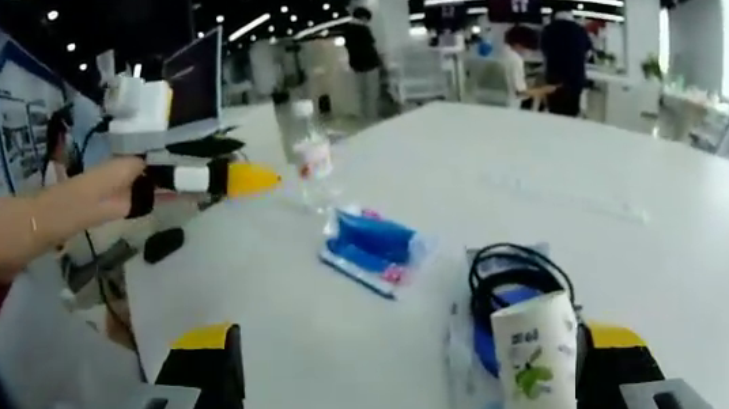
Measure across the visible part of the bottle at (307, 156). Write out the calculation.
True size: about 5.6 cm
Edge pixels: (293, 158), (330, 154)
Size in pixels = sqrt((330 - 293)^2 + (158 - 154)^2) = 37 px
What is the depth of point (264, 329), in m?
0.255
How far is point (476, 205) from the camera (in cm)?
42.7
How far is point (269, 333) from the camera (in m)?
0.250
